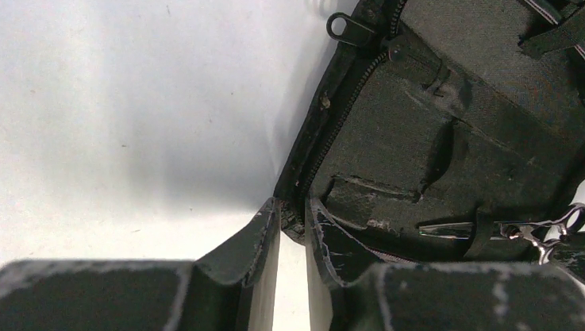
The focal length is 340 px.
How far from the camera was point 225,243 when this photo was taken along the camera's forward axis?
9.3 centimetres

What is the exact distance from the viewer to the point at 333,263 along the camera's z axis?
0.076 m

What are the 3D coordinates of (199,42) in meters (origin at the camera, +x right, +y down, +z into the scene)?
(-0.033, -0.044, 0.120)

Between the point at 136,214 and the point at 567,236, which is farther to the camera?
the point at 567,236

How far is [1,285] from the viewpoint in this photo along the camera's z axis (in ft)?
0.109

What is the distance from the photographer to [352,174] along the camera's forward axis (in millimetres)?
157

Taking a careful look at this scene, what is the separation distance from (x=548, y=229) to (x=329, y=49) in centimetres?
19.8

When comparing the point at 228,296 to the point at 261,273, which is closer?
the point at 228,296

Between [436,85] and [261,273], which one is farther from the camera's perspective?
[436,85]

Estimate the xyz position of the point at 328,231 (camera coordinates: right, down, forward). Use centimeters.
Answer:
(1.1, 1.9, 10.1)

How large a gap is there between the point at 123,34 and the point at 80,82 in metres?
0.021

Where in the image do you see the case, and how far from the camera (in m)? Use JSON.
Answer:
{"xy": [433, 114], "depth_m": 0.163}

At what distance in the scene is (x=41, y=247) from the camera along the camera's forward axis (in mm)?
118

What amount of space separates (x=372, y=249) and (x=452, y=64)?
9.7 cm

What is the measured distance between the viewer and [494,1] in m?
0.153

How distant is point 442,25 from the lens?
15.0 centimetres

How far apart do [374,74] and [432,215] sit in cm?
8.7

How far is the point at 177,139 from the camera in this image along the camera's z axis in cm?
12.6
